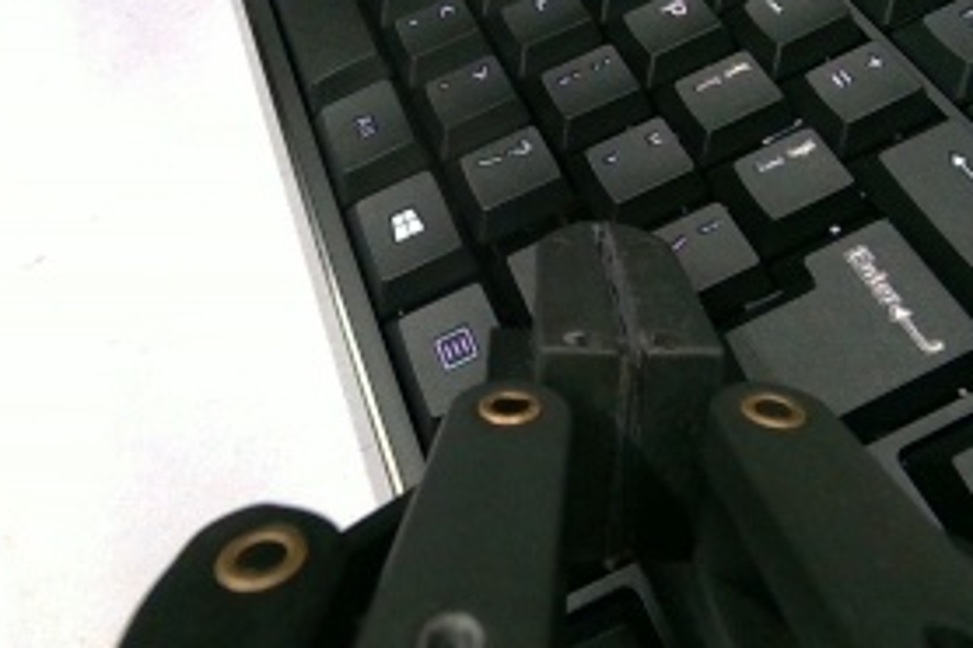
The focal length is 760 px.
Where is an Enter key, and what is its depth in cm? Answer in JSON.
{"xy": [876, 309], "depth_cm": 10.3}
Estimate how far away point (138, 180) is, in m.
0.166
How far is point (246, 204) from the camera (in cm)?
15.7
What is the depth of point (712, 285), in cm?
11.0
